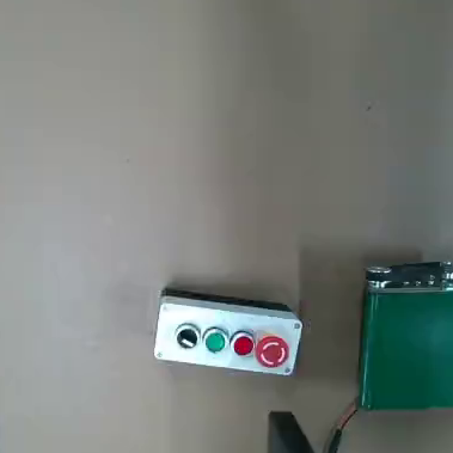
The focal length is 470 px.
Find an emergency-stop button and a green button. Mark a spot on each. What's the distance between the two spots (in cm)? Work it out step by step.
Emergency-stop button: pixel (270, 348), depth: about 53.8 cm
Green button: pixel (214, 340), depth: about 54.6 cm
Gap in the image plane: about 6.5 cm
Depth gap = 54.6 - 53.8 = 0.8 cm
Total distance = sqrt(gap in the image plane^2 + depth gap^2) = sqrt(6.5^2 + 0.8^2) = 6.5 cm
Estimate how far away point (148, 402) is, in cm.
64.7
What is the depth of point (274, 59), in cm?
54.9
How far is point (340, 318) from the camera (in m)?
0.619
